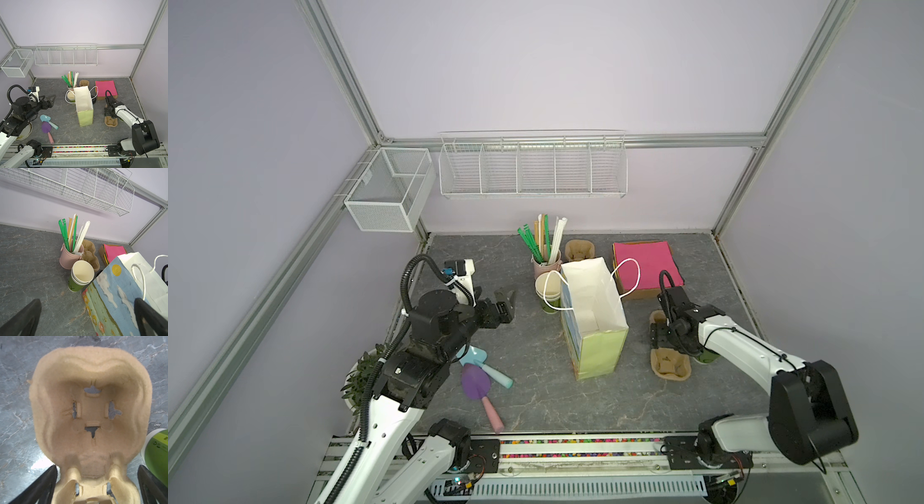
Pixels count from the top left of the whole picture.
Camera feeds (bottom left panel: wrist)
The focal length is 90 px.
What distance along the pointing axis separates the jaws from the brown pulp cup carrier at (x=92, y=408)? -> Still 0.051 m.
